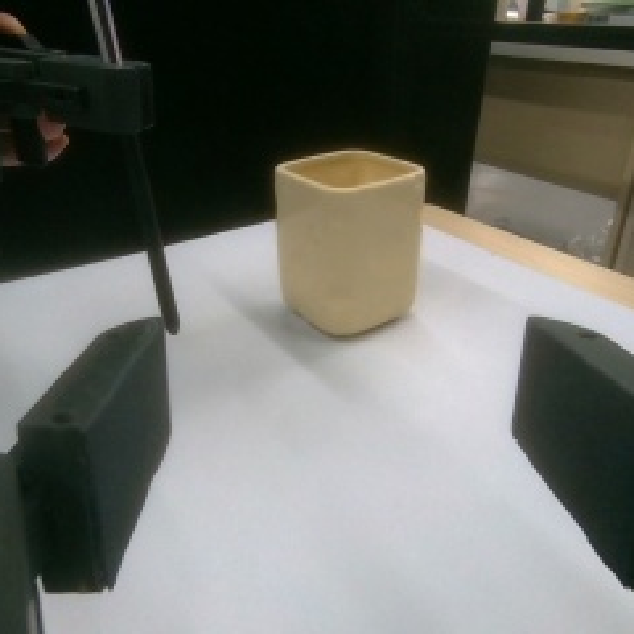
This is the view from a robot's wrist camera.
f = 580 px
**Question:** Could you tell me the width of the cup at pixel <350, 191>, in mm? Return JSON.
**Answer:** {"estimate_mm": 97}

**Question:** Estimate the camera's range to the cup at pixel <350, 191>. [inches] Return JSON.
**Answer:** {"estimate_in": 14}

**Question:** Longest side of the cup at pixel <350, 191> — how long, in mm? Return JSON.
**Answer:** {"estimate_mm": 139}

